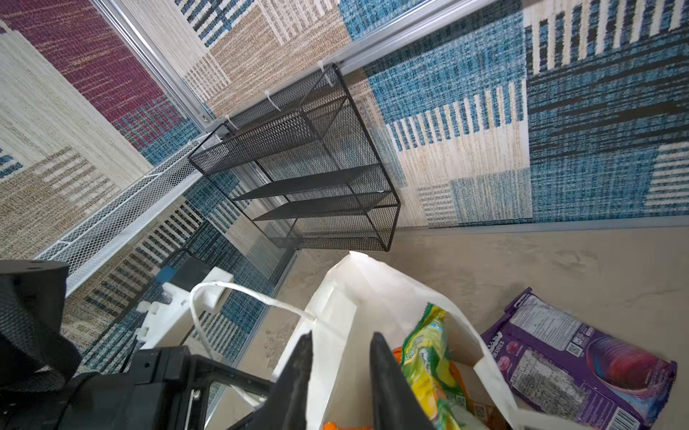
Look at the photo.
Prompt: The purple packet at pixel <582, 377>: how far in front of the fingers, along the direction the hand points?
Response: Looks like 10.1 centimeters.

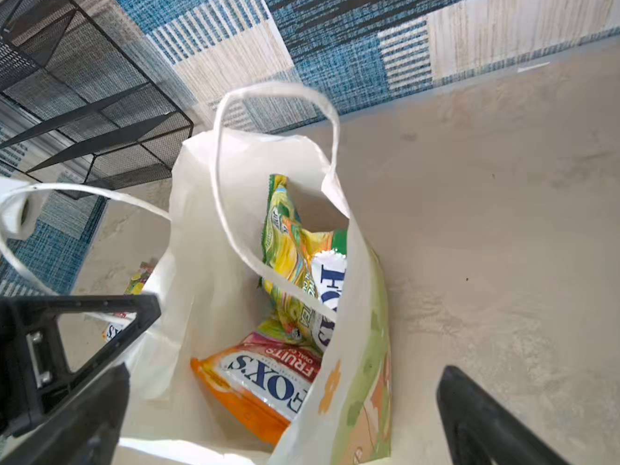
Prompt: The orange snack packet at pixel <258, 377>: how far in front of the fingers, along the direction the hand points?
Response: Looks like 9.6 centimeters.

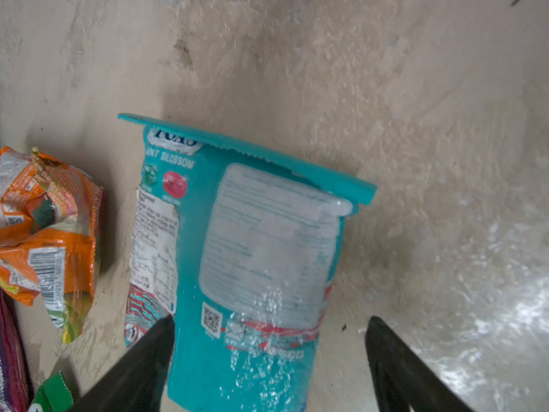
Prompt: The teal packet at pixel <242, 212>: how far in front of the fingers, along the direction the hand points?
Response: Looks like 3.0 centimeters.

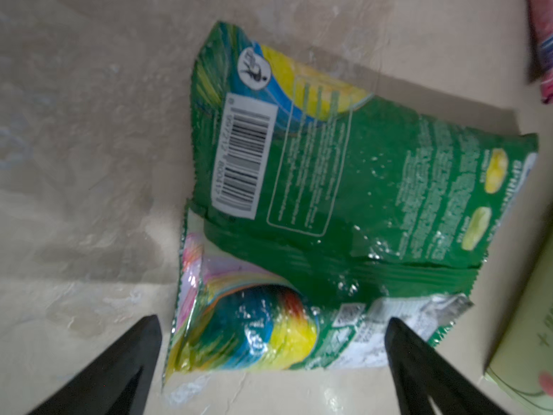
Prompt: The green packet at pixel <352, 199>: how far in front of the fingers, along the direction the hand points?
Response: Looks like 1.2 centimeters.

